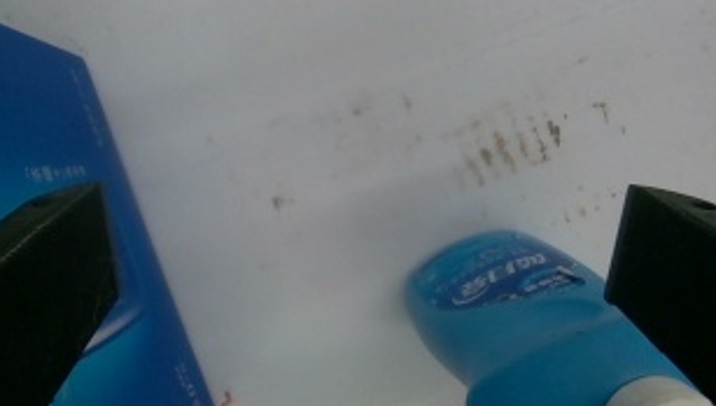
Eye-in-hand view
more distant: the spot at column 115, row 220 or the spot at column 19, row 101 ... spot at column 115, row 220
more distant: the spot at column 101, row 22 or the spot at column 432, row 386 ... spot at column 432, row 386
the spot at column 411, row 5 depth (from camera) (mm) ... 310
